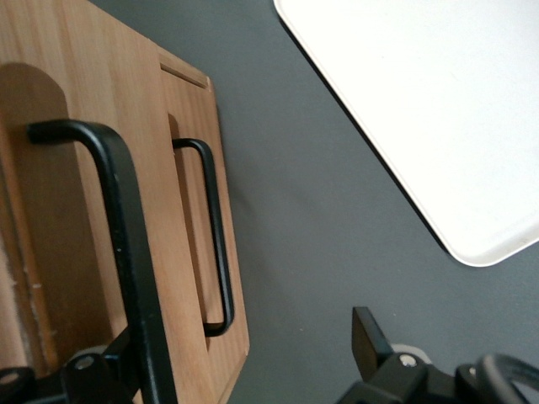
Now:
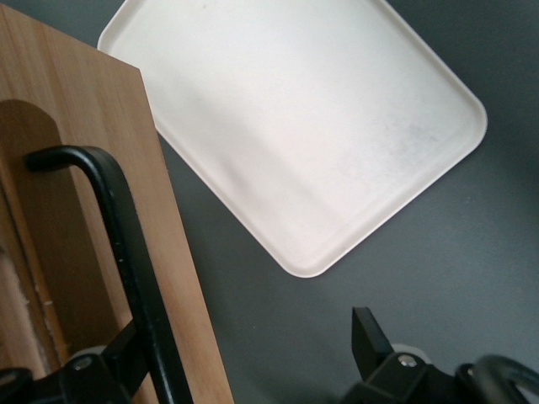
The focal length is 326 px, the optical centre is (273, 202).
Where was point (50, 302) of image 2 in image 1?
moved
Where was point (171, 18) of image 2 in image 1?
out of view
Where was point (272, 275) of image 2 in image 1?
[430, 261]
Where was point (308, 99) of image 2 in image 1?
[514, 69]
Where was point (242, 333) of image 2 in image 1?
[380, 322]
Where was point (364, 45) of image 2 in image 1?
out of view
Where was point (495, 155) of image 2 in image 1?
out of view
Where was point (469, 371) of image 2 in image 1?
on the gripper
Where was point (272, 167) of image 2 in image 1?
[455, 141]
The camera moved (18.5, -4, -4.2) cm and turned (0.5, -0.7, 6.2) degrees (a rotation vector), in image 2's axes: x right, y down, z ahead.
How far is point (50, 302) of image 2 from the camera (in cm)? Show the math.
Match in image 1: it moved, so can't triangulate
Depth by eye ≈ 12.1 cm
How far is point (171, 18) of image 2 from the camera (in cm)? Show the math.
Match in image 1: out of view, so can't triangulate
Depth by eye ≈ 36.8 cm
